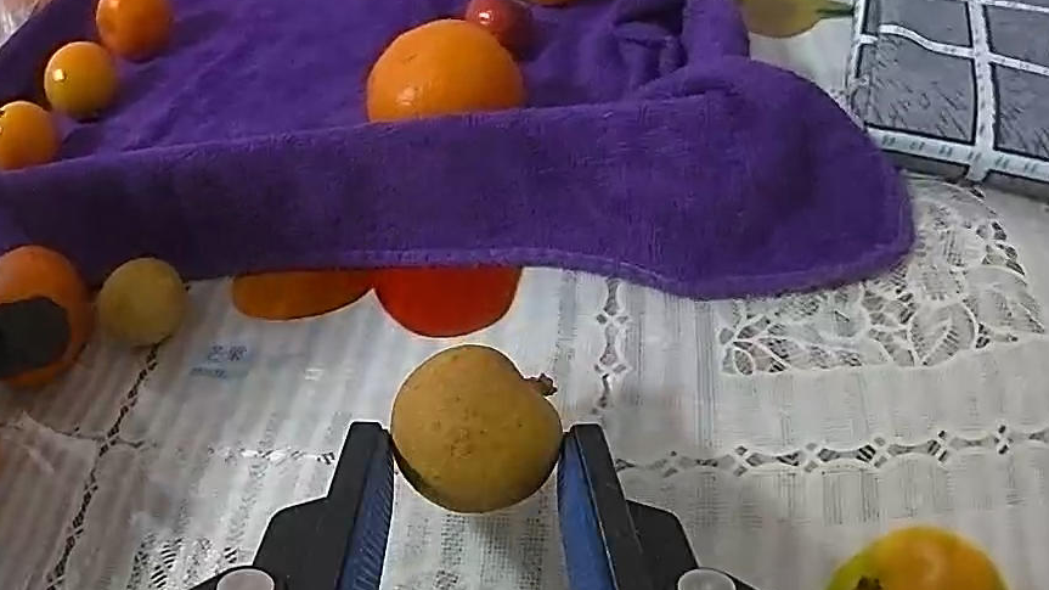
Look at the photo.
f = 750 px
- How wide do my fingers need to spread to hold the tan round fruit? Give it in cm.
- 2.7 cm
- How far away from the viewer does the tan round fruit sit? Give it in cm.
- 11.0 cm
